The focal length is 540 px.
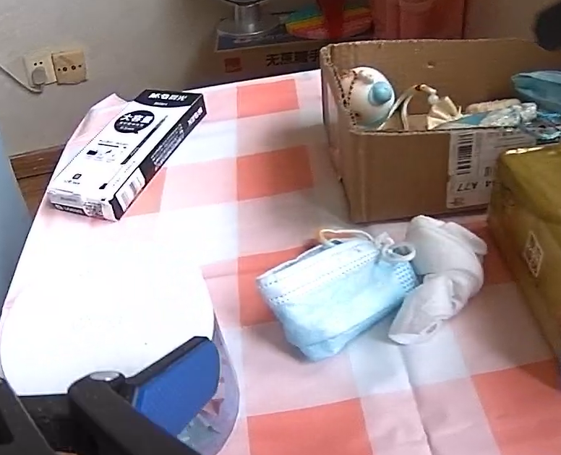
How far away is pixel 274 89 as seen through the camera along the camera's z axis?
0.491m

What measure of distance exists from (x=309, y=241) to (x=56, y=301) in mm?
165

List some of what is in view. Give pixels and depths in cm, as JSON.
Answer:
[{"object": "round white toy", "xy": [371, 95], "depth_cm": 36.9}, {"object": "cardboard box", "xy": [397, 175], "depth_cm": 31.2}, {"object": "white round lid", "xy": [108, 315], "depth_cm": 21.5}, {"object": "folded blue mask", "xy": [335, 297], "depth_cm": 25.9}, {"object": "crumpled white cloth", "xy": [444, 279], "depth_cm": 25.5}]

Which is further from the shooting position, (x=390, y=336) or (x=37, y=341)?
(x=390, y=336)

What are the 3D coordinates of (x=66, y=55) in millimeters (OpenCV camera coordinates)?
(-561, -423, 1255)

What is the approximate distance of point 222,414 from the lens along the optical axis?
0.238m

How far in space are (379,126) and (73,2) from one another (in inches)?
42.64

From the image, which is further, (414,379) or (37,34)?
(37,34)

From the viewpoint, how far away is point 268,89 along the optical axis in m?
0.492

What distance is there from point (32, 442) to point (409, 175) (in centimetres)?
27.2

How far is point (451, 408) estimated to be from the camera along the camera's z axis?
23.4cm

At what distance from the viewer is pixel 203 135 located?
1.479 ft

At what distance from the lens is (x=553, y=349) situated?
0.241m

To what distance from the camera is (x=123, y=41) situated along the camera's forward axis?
1.252 metres

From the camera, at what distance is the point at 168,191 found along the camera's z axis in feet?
1.299

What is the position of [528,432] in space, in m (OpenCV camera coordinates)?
(0.110, 0.096, 0.216)

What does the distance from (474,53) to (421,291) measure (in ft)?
0.785

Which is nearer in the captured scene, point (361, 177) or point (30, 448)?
point (30, 448)
